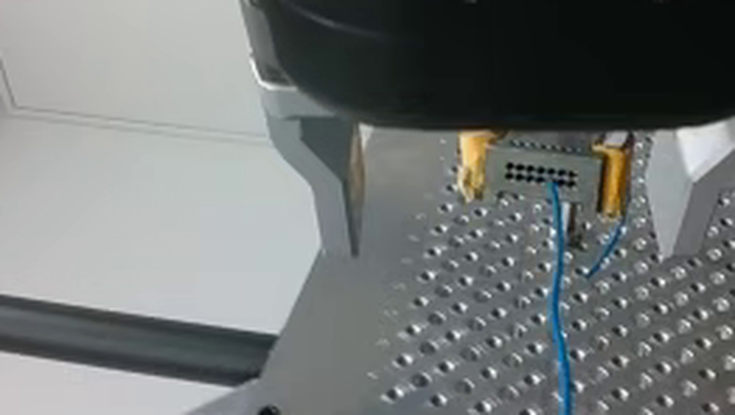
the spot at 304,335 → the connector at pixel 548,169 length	6.1 inches
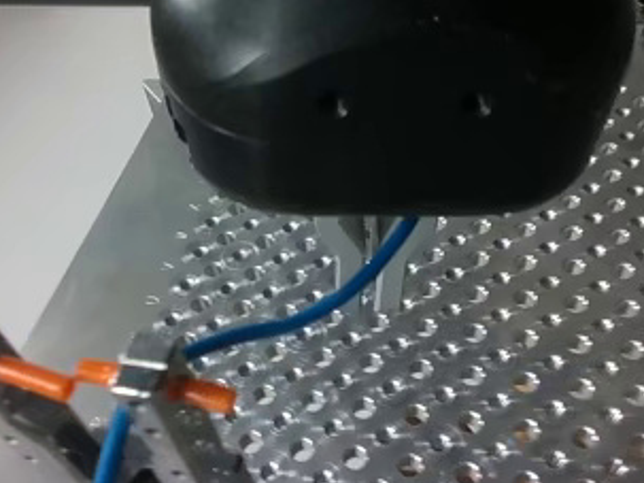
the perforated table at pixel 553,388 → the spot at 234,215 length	6.6 inches
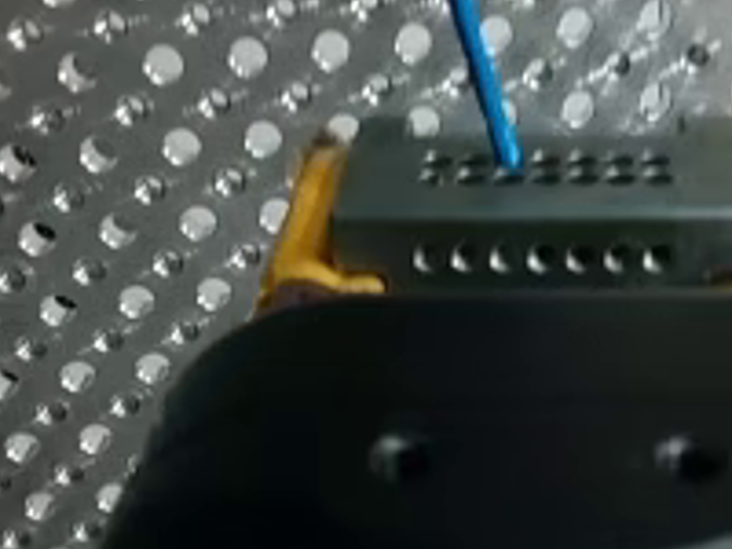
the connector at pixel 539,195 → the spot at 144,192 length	7.4 inches
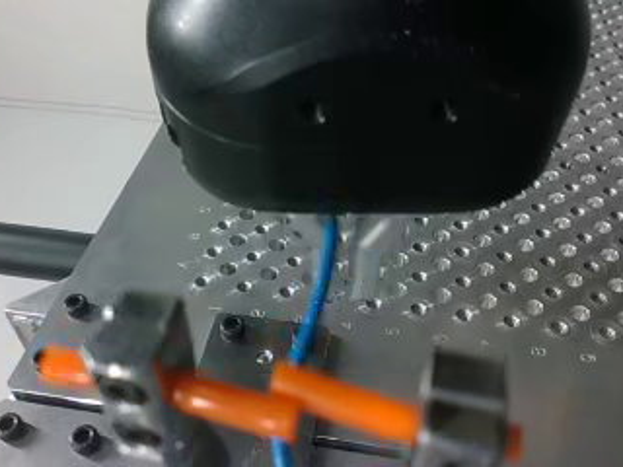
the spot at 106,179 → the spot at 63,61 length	14.1 inches
